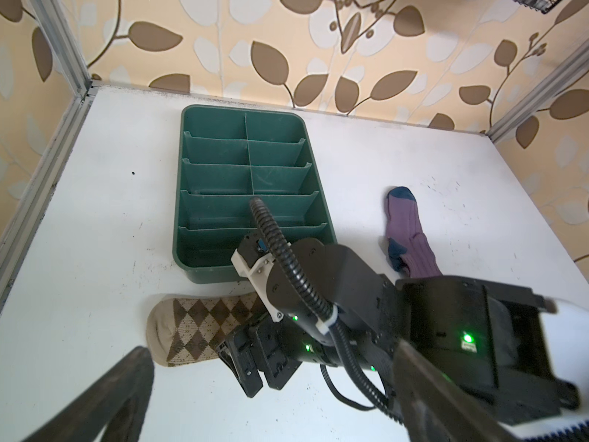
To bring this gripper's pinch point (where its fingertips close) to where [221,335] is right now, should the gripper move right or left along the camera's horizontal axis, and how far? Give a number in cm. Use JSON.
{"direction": "left", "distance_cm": 9.8}

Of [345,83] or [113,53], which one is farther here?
[345,83]

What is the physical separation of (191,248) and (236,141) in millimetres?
199

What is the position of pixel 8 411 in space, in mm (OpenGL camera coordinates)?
(-327, -203, -252)

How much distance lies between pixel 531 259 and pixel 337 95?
0.582m

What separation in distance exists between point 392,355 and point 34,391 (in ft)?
1.311

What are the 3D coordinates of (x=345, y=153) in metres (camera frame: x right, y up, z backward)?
(0.122, 0.156, -0.622)

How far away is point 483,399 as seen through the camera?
6.00 inches

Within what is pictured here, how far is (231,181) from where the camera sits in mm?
445

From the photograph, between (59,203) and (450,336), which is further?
(59,203)

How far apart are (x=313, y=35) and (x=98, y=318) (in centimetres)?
63.9

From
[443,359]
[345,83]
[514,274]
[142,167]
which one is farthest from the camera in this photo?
[345,83]

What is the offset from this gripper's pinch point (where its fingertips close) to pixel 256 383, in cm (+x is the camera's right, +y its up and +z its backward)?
(-3.3, -10.9, -16.4)

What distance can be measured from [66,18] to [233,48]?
328 mm

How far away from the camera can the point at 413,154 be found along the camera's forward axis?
0.689 metres

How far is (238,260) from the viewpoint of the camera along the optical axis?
288 mm

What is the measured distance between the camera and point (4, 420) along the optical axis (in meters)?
0.248

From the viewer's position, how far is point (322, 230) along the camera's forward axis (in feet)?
1.350

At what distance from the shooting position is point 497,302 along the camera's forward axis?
17.5cm

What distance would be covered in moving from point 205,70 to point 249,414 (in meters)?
0.642

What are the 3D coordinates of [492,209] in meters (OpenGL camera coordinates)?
(0.489, 0.028, -0.658)

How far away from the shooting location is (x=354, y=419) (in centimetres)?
34.8

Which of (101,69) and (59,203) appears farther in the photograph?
(101,69)

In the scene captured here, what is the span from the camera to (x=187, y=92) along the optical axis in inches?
23.80

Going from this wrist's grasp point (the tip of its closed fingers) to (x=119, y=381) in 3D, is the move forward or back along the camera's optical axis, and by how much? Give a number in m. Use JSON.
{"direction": "back", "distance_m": 0.022}

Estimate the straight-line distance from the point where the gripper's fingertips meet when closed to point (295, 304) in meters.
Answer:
0.076

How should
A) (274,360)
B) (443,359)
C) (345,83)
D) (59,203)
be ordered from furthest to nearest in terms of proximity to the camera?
(345,83), (59,203), (274,360), (443,359)
